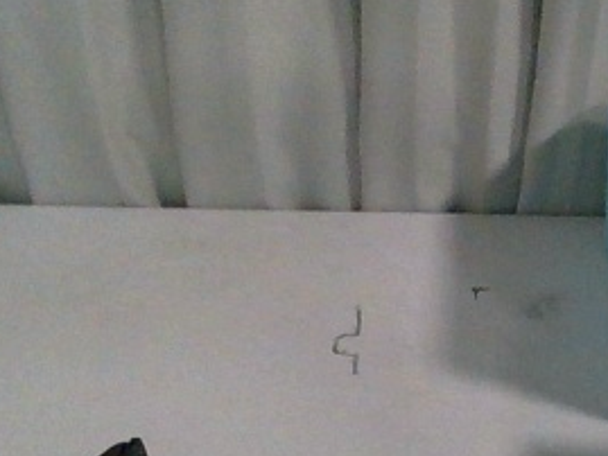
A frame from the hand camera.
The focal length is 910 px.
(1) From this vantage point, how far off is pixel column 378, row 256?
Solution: 638 mm or so.
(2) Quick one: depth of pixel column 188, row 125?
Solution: 659 mm or so.
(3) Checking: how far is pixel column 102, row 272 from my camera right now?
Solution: It's 641 mm away.
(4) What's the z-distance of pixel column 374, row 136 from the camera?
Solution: About 653 mm from the camera.
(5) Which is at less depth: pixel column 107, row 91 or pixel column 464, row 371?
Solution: Pretty sure it's pixel column 464, row 371.
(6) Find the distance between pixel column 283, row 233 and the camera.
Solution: I'd estimate 672 mm.
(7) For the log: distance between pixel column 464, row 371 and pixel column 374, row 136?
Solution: Approximately 203 mm.
